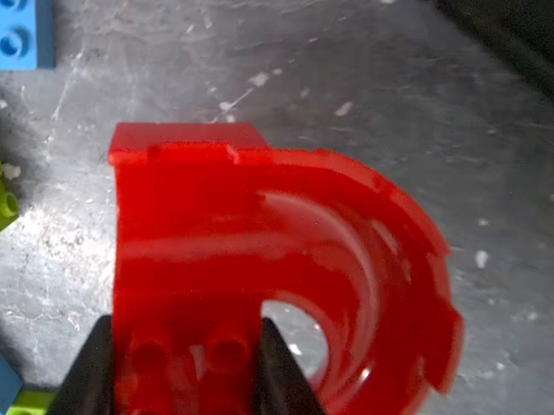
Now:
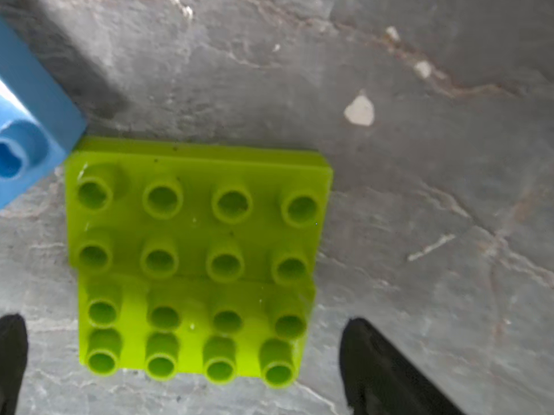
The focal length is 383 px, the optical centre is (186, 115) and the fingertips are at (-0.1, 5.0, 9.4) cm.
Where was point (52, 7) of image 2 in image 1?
[8, 323]
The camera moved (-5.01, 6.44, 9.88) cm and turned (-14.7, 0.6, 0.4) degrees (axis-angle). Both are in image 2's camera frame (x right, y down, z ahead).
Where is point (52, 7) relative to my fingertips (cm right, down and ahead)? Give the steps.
In image 1: (8, 323)
Lens distortion: small, but non-square pixels can throw off triangulation
Estimated depth ~ 8.8 cm
Right of the camera ~ -3.1 cm
Down from the camera ~ -2.3 cm
From the fingertips = (right, down, depth) - fingertips = (-3.1, -2.3, 8.8) - (-0.1, 5.0, 9.4) = (-3.0, -7.3, -0.6) cm
Is that point where the fingertips would close? no
